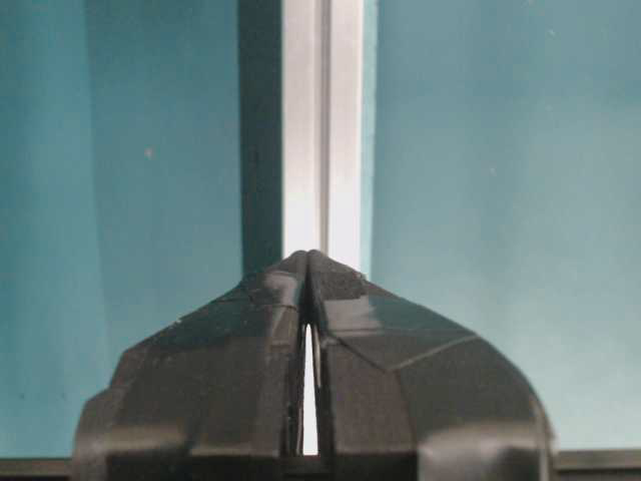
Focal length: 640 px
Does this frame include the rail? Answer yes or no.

yes

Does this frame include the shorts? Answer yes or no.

no

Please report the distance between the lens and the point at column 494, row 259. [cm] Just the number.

31.2

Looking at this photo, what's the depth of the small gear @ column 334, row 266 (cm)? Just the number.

no small gear in this image

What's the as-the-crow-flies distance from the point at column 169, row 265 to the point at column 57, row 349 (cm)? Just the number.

7.3

